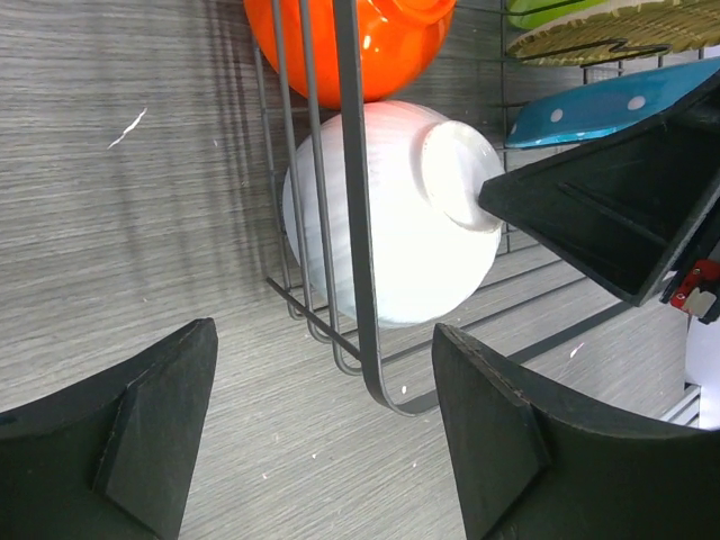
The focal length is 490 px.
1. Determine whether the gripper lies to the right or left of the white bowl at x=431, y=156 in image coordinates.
left
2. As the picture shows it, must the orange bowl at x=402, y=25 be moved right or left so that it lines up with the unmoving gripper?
left
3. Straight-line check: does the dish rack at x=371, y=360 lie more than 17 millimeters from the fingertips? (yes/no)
Yes.
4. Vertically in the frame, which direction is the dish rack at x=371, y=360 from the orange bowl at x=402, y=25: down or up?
down
